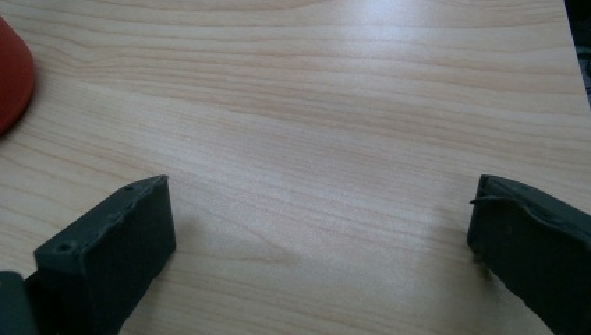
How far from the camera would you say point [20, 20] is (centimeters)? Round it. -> 15 centimeters.
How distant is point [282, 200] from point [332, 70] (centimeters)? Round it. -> 6 centimeters.
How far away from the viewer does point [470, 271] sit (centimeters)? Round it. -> 9 centimeters.
